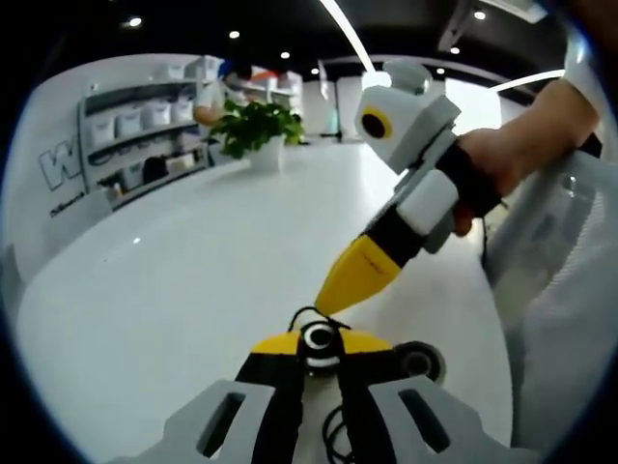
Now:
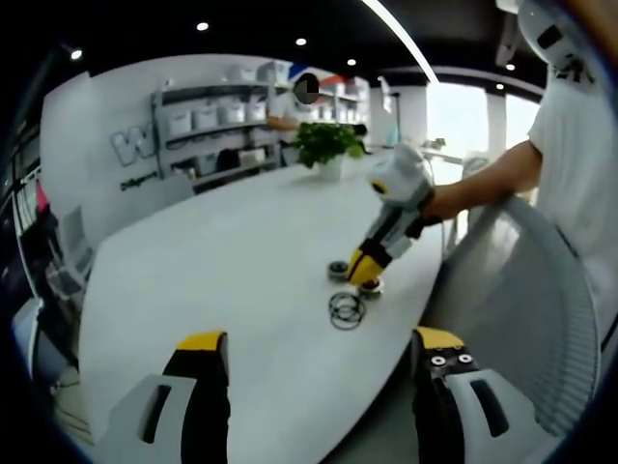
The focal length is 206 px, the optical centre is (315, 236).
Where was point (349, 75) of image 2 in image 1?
[281, 70]
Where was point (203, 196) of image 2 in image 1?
[117, 214]
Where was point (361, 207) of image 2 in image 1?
[316, 196]
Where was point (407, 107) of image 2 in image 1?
[342, 99]
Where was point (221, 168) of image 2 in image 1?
[148, 180]
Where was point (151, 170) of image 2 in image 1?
[78, 191]
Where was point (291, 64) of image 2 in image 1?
[222, 61]
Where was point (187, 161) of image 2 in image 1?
[114, 177]
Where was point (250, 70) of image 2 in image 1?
[178, 67]
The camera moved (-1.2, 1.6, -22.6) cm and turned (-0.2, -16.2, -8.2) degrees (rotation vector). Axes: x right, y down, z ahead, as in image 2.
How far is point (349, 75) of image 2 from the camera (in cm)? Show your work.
Same point in image 1: (281, 70)
Lens distortion: too large to triangulate
Depth ≈ 364.0 cm
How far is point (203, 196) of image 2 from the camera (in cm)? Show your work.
Same point in image 1: (117, 214)
Lens distortion: too large to triangulate
Depth ≈ 98.3 cm
